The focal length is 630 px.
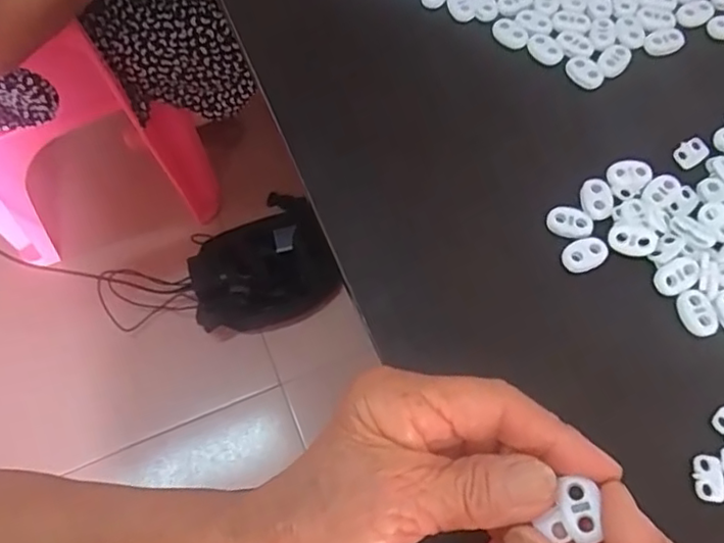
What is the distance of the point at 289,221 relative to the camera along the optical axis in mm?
1133

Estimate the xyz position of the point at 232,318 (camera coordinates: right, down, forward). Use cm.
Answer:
(-22.2, 8.1, 107.8)

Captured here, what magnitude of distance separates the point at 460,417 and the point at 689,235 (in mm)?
174

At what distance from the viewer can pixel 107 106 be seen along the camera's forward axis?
920mm

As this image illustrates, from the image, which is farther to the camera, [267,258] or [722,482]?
[267,258]

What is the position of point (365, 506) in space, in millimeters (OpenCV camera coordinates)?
(1, 77, 206)

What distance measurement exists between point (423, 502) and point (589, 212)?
0.600ft

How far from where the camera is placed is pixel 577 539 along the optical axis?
0.684 feet

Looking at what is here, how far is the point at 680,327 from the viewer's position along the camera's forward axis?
0.981 ft

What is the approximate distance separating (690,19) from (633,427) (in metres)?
0.248

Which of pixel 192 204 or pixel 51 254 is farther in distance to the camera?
pixel 192 204

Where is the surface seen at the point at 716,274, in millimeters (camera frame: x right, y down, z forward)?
(169, 1, 303)

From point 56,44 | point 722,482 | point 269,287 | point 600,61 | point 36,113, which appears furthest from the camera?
point 269,287

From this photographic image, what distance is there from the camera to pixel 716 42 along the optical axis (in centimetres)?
37.1

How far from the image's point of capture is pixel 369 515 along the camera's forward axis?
0.672 ft

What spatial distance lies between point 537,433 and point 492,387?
0.021 metres

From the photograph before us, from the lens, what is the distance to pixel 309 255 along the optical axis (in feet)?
3.628

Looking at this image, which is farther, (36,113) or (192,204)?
(192,204)

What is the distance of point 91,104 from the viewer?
912 millimetres

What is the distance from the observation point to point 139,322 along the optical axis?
3.678 feet

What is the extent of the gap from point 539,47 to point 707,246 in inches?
5.83

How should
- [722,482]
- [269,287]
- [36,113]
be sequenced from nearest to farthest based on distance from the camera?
[722,482]
[36,113]
[269,287]

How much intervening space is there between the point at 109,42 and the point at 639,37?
721 millimetres
